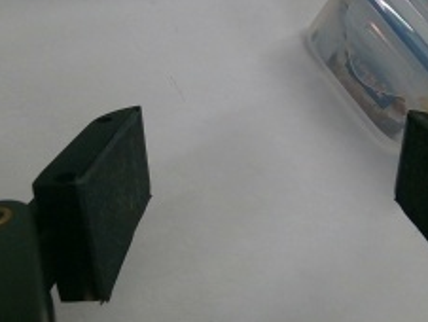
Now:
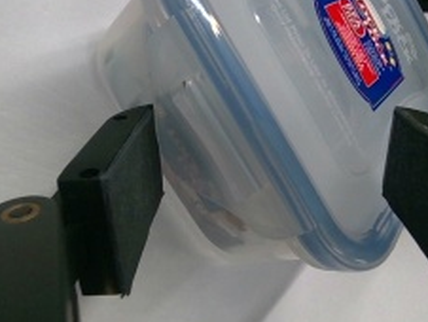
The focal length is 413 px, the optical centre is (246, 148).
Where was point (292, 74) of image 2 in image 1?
[423, 15]
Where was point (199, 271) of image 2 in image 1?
[378, 155]
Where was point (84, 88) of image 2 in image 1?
[301, 56]
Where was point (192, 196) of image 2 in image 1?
[370, 101]
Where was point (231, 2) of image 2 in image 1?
out of view
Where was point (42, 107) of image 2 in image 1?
[285, 63]
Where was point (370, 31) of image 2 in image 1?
out of view
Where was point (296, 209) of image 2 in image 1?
out of view
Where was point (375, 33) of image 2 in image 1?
out of view
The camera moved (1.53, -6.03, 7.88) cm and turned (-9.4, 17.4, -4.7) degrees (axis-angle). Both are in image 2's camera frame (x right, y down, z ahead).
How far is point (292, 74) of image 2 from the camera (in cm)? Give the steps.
Same point in image 1: (423, 15)
Lens distortion: small
Corrected for the turn = (423, 15) rotated by (9.4, -17.4, 4.7) degrees = (307, -40)
Shift in y = -40 - 74 = -114 px
Pixels from centre = -40 - 148 = -188 px
Depth = (focal length · move down - pixels from centre · move ahead) / shift = (413 · (-6.03) - (-188) · 7.88) / (-114) = (-2490.39 - (-1481.44)) / (-114) = -1008.95 / (-114) = 8.9 cm
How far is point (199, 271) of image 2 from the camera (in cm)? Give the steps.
Same point in image 1: (378, 155)
Lens distortion: small
Corrected for the turn = (378, 155) rotated by (9.4, -17.4, 4.7) degrees = (251, 93)
Shift in y = 93 - 271 = -178 px
Pixels from centre = 93 - 148 = -55 px
Depth = (focal length · move down - pixels from centre · move ahead) / shift = (413 · (-6.03) - (-55) · 7.88) / (-178) = (-2490.39 - (-433.4)) / (-178) = -2056.99 / (-178) = 11.6 cm
